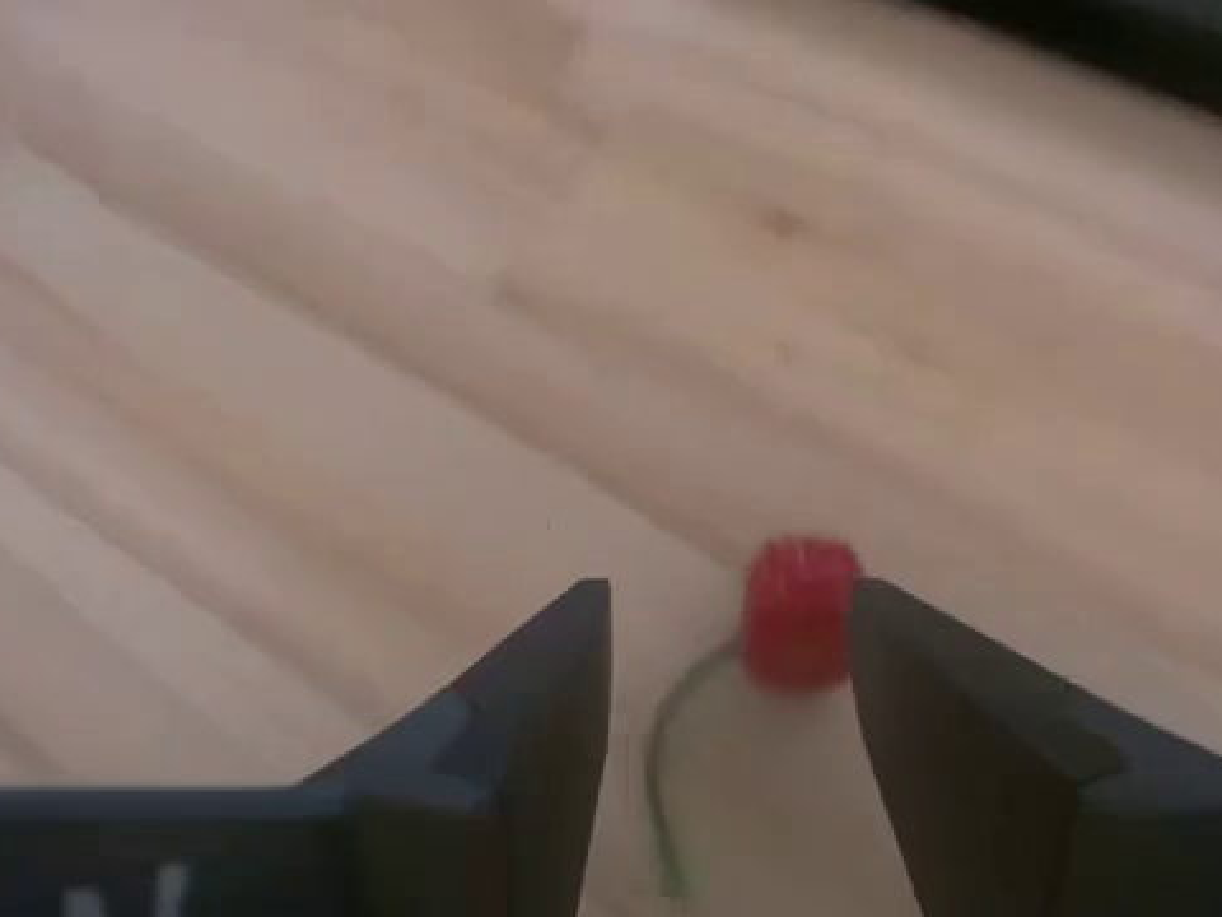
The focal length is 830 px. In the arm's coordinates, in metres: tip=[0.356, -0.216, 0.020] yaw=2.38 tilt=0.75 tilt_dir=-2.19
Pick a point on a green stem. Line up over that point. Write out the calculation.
Green stem: pixel (658, 765)
Going straight down, the gripper lands at: (748, 635)
Offset right in the image ≈ -0.016 m
Offset up in the image ≈ -0.019 m
Image right, in the arm's axes = (cos(yaw), sin(yaw)) = (cos(2.38), sin(2.38)) = (-0.724, 0.690)
Image up, in the arm's axes = (-sin(yaw), cos(yaw)) = (-0.690, -0.724)
Move = offset right × image right + offset up × image up = -0.016 × (-0.724, 0.690) + (-0.019) × (-0.690, -0.724) = (0.025, 0.003) m
New position = tip + move = (0.356, -0.216) + (0.025, 0.003) = (0.381, -0.213) m
Distance to move = √(0.025² + 0.003²) = 0.025 m
Lined up before the move (within 0.02 m)? 0.025 ≥ 0.02, so no
